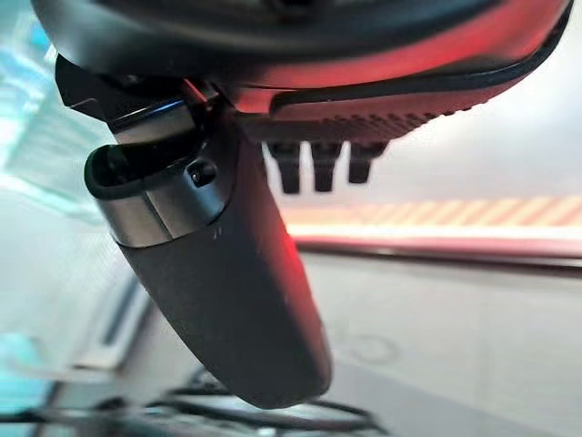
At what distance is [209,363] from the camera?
0.080 metres

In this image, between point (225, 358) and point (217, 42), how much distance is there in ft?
0.249

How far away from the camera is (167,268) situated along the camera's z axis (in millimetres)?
63

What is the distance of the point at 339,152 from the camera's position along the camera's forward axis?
0.124m

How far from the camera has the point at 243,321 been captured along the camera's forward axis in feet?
0.239

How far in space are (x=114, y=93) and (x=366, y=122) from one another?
52 millimetres

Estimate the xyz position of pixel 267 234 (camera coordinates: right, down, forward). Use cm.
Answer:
(-0.6, 0.2, 6.8)

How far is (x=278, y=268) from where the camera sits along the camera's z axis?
0.234 ft

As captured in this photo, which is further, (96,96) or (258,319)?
(258,319)

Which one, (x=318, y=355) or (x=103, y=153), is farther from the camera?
(x=318, y=355)

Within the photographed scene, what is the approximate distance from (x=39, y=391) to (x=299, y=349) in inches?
60.90

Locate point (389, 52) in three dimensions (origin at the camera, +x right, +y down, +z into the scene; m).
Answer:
(0.016, -0.028, 0.044)

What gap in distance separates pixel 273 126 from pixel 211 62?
0.088 feet

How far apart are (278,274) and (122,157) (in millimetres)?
44

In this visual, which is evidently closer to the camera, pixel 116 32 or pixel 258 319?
pixel 116 32

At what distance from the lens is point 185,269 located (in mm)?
63

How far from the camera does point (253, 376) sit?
84 millimetres

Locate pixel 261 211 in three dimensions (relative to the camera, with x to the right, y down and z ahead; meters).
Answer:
(-0.007, -0.004, 0.066)

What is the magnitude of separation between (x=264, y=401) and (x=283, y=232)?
0.194 feet

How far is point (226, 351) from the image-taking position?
0.078m

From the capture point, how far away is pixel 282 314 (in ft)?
0.245
